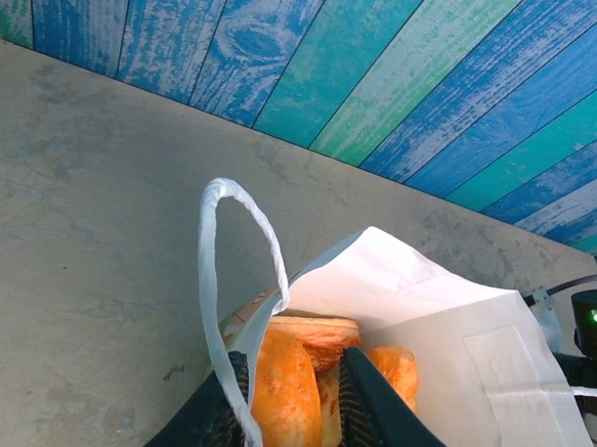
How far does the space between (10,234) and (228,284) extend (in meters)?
0.213

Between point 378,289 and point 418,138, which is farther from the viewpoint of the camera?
point 418,138

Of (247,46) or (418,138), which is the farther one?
(418,138)

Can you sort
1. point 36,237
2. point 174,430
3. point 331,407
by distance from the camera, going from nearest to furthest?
1. point 174,430
2. point 331,407
3. point 36,237

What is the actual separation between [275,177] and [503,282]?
1.418ft

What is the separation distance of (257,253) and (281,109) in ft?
0.702

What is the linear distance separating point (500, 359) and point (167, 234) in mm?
335

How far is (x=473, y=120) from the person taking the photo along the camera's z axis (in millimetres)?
581

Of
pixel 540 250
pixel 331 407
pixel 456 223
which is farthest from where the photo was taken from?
pixel 540 250

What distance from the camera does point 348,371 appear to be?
0.277 ft

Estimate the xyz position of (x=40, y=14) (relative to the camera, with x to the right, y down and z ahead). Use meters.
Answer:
(-0.289, -0.234, 0.441)

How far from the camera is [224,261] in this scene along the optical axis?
45.2 centimetres

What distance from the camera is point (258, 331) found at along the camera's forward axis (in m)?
0.161

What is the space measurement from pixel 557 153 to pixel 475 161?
0.125 meters

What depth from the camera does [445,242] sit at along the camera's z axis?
65.3cm

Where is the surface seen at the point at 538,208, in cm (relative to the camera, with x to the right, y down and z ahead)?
(45.7, -2.9, 76.5)

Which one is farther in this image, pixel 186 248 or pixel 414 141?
pixel 414 141

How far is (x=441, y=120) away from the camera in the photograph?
58.1 cm

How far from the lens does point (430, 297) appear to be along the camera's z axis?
10.16 inches

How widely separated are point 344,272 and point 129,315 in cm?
25.1

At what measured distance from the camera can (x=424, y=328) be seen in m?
0.292

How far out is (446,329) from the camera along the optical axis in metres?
0.276

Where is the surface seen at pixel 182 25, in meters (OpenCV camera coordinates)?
(-0.132, -0.227, 0.456)
